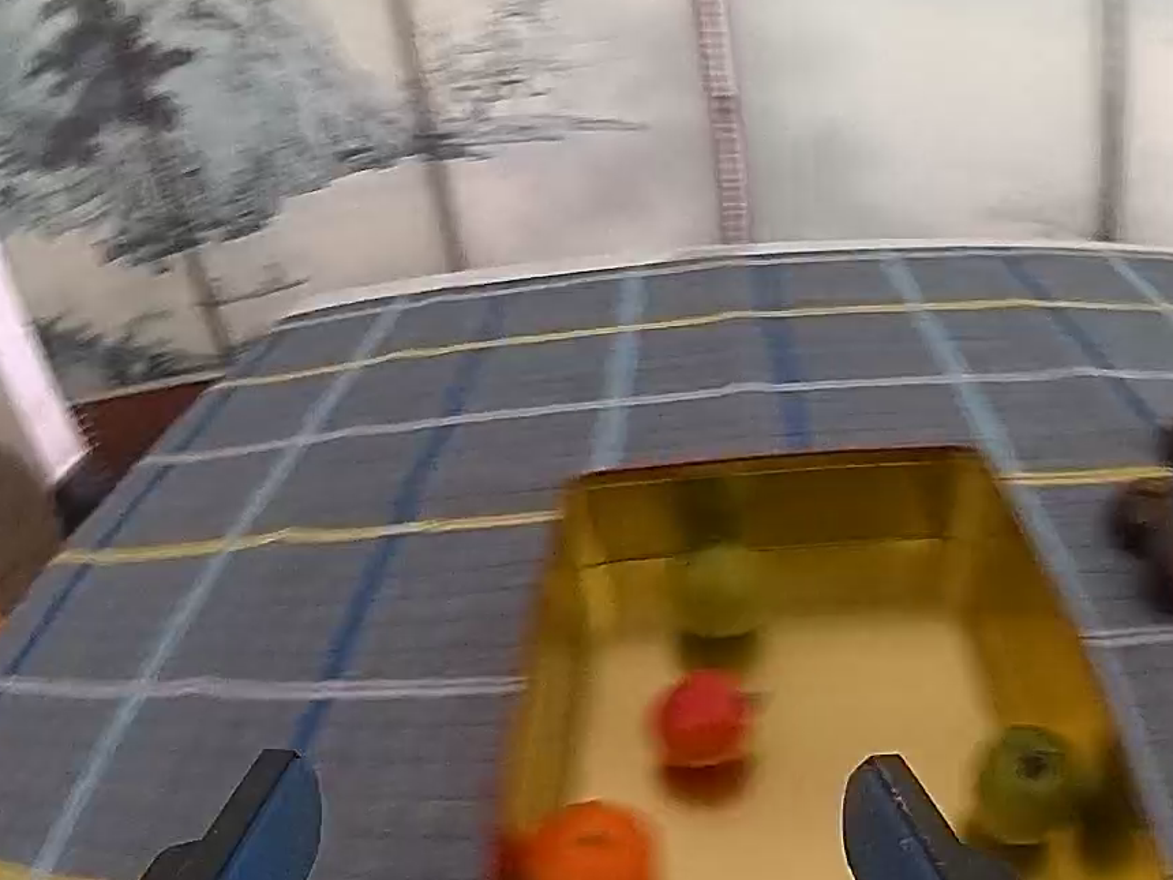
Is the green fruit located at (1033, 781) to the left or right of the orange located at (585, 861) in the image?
right
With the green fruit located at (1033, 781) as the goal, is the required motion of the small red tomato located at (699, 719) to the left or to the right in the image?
right
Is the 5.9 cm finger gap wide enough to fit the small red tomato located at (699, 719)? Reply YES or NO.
YES
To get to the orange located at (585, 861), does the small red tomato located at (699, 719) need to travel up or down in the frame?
down
